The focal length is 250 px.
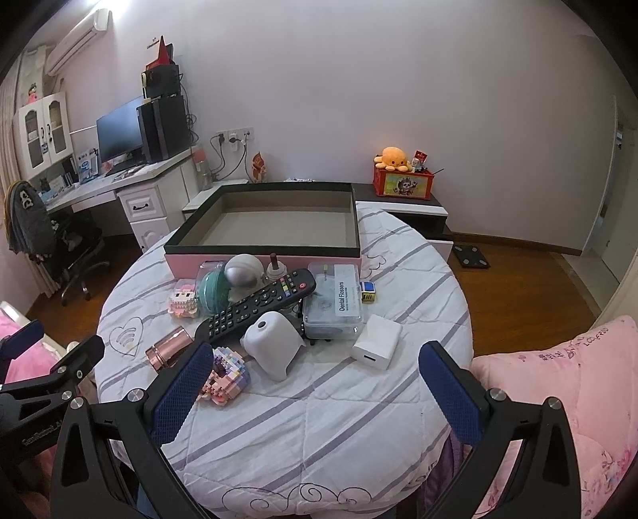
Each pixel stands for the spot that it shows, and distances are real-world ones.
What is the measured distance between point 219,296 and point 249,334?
0.088 meters

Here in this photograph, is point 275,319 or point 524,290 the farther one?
point 524,290

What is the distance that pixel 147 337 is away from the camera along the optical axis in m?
0.256

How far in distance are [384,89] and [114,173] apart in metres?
1.788

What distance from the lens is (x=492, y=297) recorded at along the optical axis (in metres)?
1.216

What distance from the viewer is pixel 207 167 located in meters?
1.349

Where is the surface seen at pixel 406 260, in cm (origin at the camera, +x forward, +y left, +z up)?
(36.0, -14.2, 2.0)

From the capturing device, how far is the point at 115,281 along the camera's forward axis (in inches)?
55.82

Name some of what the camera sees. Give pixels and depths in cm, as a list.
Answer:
- round table (359,419): 18.9 cm
- white dome (273,343): 21.5 cm
- flosser case (335,304): 24.7 cm
- small cube (368,292): 30.0 cm
- white adapter (377,341): 23.3 cm
- empty box (275,218): 47.1 cm

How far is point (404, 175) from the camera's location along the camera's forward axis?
1222mm

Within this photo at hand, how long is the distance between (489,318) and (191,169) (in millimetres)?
1945

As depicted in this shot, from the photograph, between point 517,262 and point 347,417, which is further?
point 517,262

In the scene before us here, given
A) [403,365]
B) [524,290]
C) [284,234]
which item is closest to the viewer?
[403,365]

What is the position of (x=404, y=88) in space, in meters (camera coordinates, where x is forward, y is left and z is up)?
(1.057, -0.525, 1.077)

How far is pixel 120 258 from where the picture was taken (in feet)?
5.376

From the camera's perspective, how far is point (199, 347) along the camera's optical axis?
97mm

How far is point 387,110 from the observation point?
1.167 meters

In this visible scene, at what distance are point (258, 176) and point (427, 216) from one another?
1004 mm
